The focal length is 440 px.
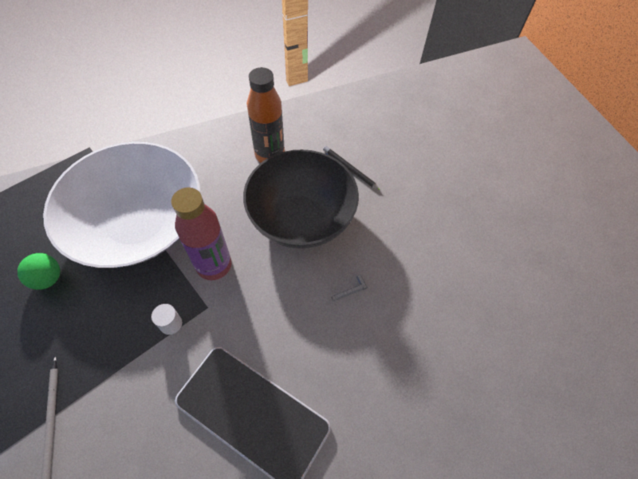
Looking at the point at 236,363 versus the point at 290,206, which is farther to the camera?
the point at 290,206

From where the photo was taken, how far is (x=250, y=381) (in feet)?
1.571

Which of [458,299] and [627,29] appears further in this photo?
[627,29]

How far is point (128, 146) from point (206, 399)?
0.346 m

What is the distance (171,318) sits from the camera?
19.15 inches

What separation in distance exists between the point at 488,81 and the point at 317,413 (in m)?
0.596

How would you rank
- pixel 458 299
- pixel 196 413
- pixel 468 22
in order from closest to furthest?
pixel 196 413 → pixel 458 299 → pixel 468 22

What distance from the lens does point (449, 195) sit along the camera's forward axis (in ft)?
2.023

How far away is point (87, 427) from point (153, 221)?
0.826ft

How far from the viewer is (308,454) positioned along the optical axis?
0.445 m

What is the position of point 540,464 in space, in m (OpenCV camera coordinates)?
(0.228, 0.231, 0.453)

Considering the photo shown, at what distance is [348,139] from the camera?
26.14 inches

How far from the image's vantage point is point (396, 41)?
2075 mm

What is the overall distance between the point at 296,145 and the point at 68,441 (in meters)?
0.461

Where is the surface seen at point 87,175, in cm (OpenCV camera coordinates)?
(-30.6, -8.5, 58.0)

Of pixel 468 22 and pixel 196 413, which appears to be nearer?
pixel 196 413

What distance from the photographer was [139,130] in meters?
1.764

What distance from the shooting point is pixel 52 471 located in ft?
1.441

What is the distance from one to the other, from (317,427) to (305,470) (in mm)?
41

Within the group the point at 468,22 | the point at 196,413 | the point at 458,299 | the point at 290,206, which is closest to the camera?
the point at 196,413

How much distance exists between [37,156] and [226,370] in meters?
1.620

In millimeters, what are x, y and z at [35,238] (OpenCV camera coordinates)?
(-366, -2, 567)

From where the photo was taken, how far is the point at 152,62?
196.2 centimetres
